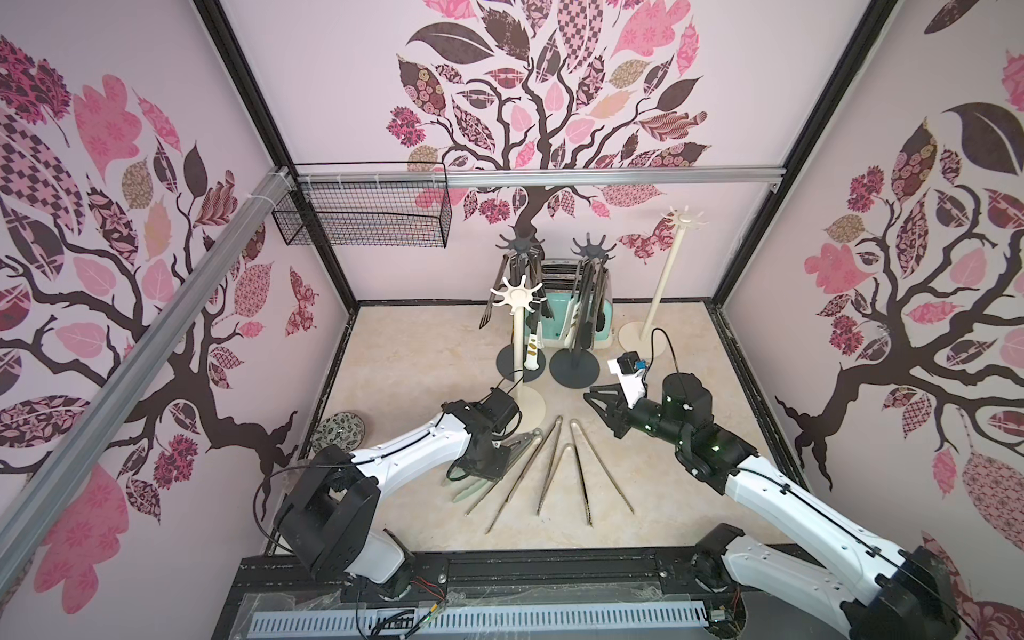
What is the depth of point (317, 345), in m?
1.065
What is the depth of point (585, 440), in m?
0.937
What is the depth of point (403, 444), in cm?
51.5
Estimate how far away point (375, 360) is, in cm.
109.2
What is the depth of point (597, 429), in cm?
95.8
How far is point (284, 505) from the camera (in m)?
0.452
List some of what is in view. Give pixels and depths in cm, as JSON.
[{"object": "grey utensil rack", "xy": [578, 367], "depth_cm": 107.1}, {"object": "steel tongs", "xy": [573, 424], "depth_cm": 96.6}, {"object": "white handled tongs", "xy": [536, 341], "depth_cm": 73.6}, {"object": "steel tongs white tips", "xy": [569, 329], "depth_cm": 86.1}, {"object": "slim steel tongs", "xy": [551, 457], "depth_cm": 89.5}, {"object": "short steel tongs", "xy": [569, 446], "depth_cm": 92.5}]
